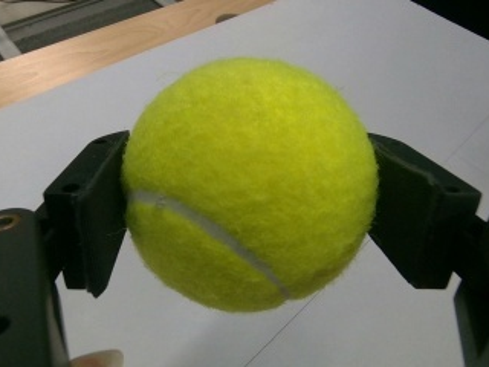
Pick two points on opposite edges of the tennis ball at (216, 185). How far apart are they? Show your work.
Real size ~ 6.6 cm
Endpoints: (124, 185), (376, 185)
Size in the image = 376 - 124 = 252 px
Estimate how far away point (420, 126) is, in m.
0.343
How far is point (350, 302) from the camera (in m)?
0.230
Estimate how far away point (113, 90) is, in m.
0.333
